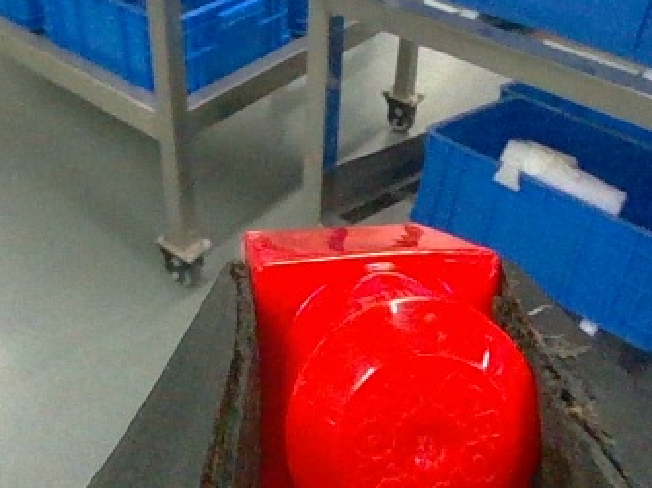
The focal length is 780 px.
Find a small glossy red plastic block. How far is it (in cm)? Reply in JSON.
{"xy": [399, 395], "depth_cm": 7.2}
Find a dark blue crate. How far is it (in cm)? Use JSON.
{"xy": [109, 18], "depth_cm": 140.4}
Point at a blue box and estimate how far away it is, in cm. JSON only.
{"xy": [629, 271], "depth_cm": 106.4}
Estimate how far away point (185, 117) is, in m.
1.350
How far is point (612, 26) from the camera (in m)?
0.886
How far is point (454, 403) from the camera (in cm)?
7.3
